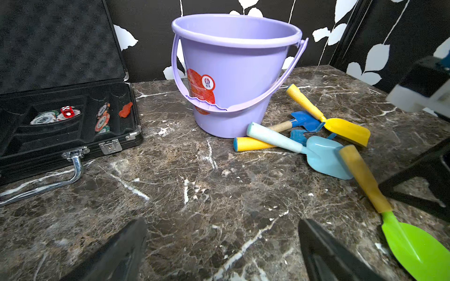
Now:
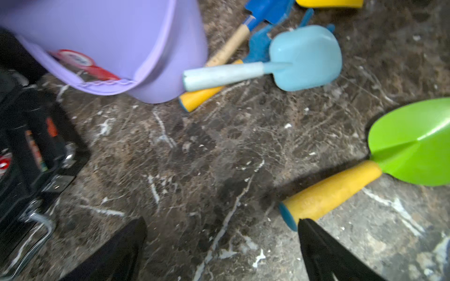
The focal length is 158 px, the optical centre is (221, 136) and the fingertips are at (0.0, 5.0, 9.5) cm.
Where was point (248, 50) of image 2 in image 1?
[290, 136]
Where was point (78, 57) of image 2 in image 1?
[209, 82]
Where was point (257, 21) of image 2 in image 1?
[297, 124]
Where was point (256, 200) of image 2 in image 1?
[277, 240]
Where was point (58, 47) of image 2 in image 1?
[204, 72]
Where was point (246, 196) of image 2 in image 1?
[268, 233]
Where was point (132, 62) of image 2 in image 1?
[231, 100]
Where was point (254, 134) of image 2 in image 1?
[283, 188]
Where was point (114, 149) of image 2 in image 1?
[164, 148]
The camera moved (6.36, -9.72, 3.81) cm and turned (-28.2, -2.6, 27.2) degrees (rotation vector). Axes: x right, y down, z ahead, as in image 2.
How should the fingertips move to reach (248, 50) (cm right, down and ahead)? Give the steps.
Same point in image 1: (290, 136)
Lens distortion: small, but non-square pixels can throw off triangulation
Estimated depth ≈ 24.3 cm
Right of the camera ≈ 4.3 cm
Down from the camera ≈ -12.3 cm
Offset = (right, down, depth) − fingertips = (4.3, -12.3, 24.3) − (0.0, 5.0, 9.5) = (4.3, -17.3, 14.8) cm
Between the fingers? no
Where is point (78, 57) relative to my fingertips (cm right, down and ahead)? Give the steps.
Same point in image 1: (209, 82)
Lens distortion: small
With the camera's turn undone = (209, 82) rotated by (28.2, 2.6, -27.2) degrees = (159, -12)
Parallax in x = 159 − 78 = 81 px
Pixels from centre = 159 − 221 = -62 px
Depth = (focal length × move right − pixels from centre × move ahead) / parallax = (158 × 6.36 − (-62) × 3.81) / 81 = (1004.88 − (-236.22)) / 81 = 1241.1 / 81 = 15.3 cm
Right of the camera ≈ -13.8 cm
Down from the camera ≈ -7.1 cm
Offset = (right, down, depth) − fingertips = (-13.8, -7.1, 15.3) − (0.0, 5.0, 9.5) = (-13.8, -12.1, 5.8) cm
Between the fingers? no
